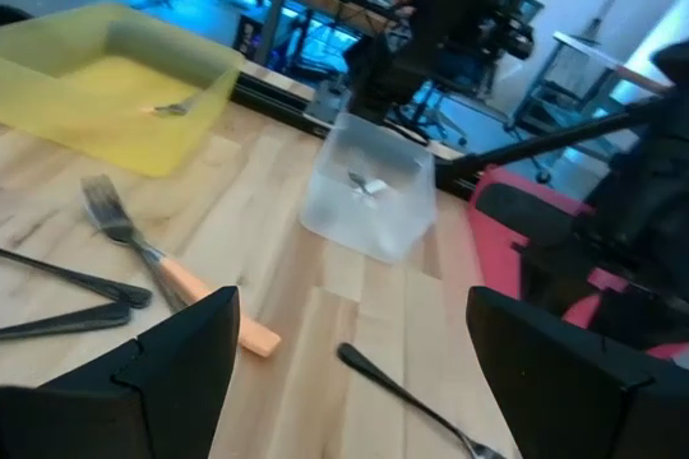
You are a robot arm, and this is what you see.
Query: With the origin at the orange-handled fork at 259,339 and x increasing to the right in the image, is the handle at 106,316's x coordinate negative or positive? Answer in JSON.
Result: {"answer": "negative"}
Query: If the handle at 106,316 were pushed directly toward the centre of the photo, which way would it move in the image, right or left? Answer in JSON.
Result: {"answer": "right"}
